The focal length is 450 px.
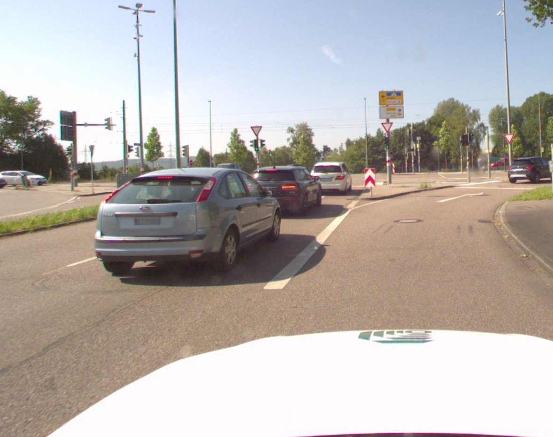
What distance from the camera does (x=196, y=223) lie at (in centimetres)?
640

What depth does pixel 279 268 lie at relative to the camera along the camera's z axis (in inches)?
270

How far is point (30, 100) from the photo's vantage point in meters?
81.0

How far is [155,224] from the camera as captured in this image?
6488 millimetres

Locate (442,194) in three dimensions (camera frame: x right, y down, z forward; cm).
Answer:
(731, -93, 1882)

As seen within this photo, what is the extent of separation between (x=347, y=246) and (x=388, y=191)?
12942mm

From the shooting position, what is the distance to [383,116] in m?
29.1

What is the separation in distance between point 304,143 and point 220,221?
68.6 meters

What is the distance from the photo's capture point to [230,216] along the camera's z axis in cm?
677

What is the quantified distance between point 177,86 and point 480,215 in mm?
14858

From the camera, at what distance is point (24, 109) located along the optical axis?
260ft

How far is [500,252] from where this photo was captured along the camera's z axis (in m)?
6.79

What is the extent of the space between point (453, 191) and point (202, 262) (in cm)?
1614

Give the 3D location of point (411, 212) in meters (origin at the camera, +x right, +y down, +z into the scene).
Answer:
(3.99, -0.11, 12.82)

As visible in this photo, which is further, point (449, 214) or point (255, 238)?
point (449, 214)

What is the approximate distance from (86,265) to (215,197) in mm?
2678

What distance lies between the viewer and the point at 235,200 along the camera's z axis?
7187 millimetres

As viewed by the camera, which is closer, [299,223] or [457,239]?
[457,239]

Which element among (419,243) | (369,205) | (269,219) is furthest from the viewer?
(369,205)

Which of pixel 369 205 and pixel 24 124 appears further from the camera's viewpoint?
pixel 24 124

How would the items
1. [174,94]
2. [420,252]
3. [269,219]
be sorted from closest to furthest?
1. [420,252]
2. [269,219]
3. [174,94]

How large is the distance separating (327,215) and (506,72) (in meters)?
23.5

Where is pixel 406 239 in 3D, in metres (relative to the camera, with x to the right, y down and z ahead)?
(2.53, 0.44, 8.53)
